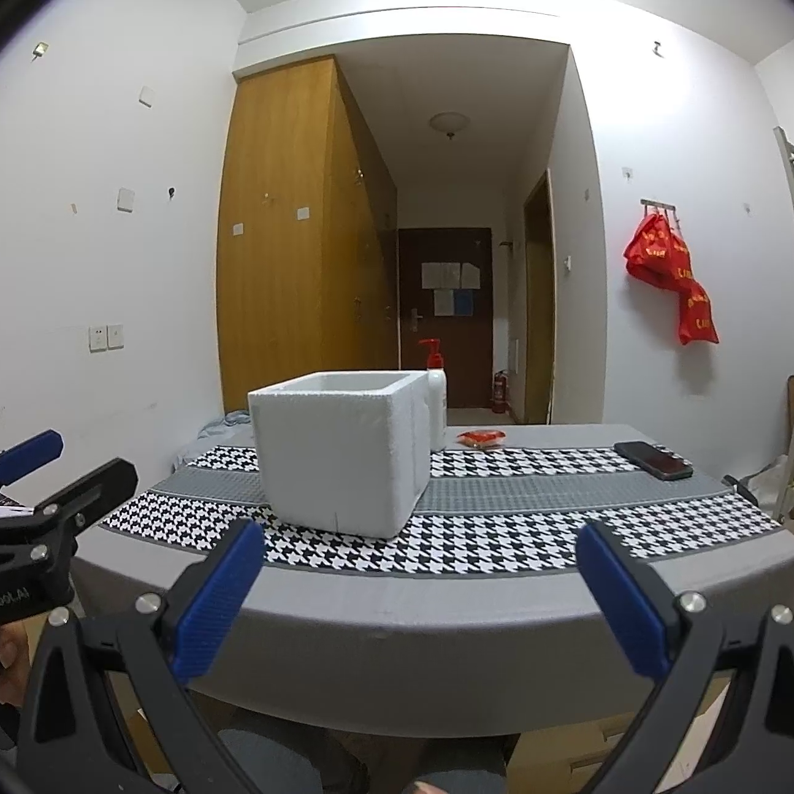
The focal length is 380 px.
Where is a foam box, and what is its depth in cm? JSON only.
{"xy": [341, 441], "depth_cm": 37.6}
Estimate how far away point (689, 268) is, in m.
1.245
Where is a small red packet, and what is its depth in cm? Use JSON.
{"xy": [480, 441], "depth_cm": 68.1}
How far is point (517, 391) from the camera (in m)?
3.458
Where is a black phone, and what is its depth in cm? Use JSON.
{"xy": [658, 463], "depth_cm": 53.9}
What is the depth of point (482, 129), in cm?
229.9
